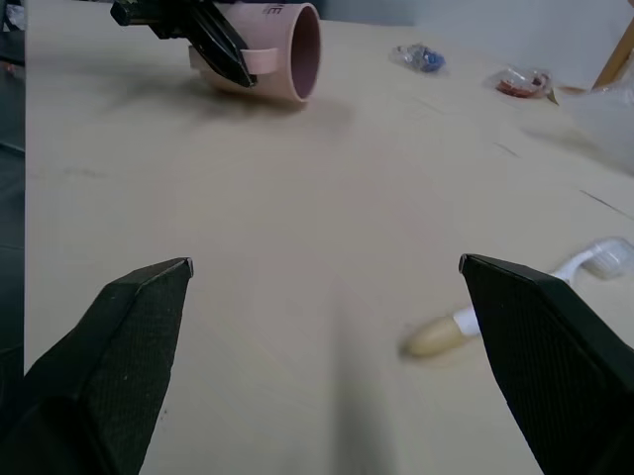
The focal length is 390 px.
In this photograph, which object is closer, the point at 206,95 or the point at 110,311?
the point at 110,311

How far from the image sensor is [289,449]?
0.425 feet

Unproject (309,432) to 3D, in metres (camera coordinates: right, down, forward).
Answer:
(-0.001, 0.069, 0.136)

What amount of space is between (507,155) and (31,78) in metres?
0.440

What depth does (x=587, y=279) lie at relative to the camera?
227 mm

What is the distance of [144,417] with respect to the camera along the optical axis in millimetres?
71

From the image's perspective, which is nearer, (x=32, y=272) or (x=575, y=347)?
(x=575, y=347)

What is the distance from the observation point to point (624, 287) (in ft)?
0.741

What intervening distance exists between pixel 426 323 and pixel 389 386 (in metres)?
0.041

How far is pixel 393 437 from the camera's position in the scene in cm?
13.9

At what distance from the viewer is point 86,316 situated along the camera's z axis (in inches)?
2.61

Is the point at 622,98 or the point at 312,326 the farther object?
the point at 622,98

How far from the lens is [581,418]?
60 mm

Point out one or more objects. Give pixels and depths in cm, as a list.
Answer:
- mug (272, 49): 29.8 cm

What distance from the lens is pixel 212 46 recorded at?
28.5 cm

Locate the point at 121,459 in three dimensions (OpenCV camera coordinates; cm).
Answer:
(-3.1, 3.6, 6.2)
